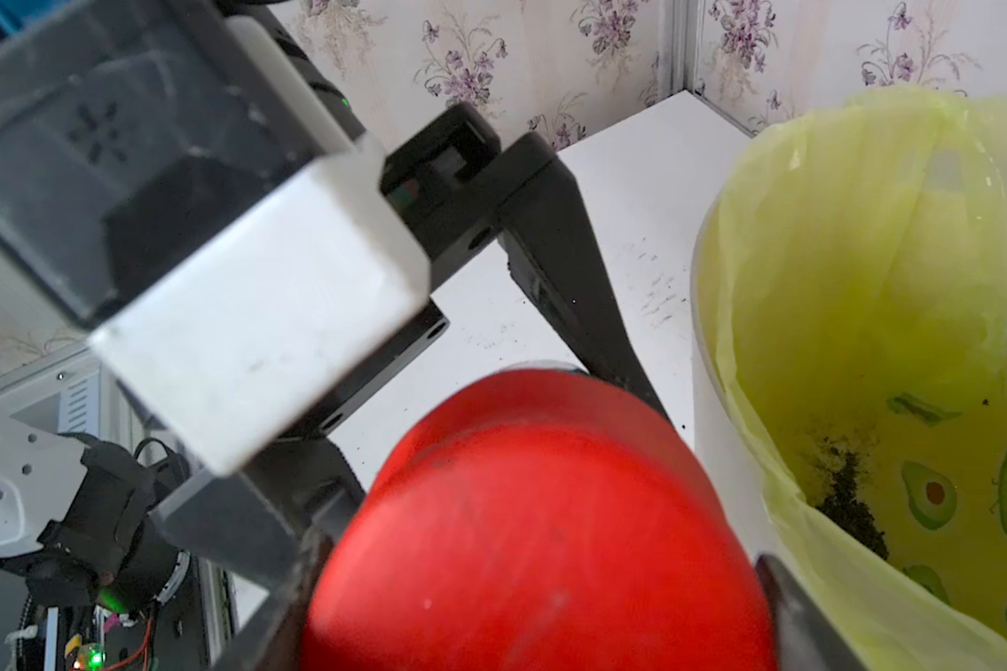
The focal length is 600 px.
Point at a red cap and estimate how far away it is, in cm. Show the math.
Pixel: (542, 633)
Opposite edges: (322, 576), (754, 576)
Apparent span = 754 - 322 = 432 px
Actual span ~ 5.2 cm
Depth = focal length * actual span / apparent span = 600 * 5.2 / 432 = 7.2 cm
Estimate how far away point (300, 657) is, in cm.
7.0
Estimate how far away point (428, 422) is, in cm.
8.6
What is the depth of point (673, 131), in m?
0.814
